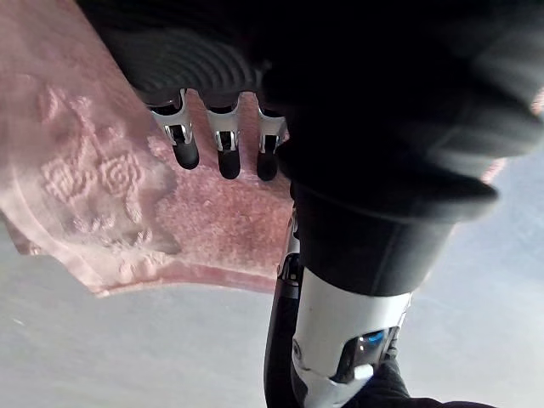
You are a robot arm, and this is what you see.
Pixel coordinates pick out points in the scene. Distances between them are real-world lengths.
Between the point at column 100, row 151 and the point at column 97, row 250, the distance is 4.6 in.
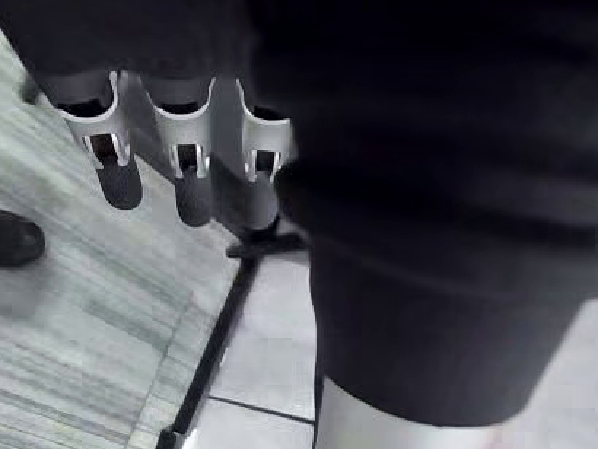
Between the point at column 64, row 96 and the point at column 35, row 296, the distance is 21.0 in.
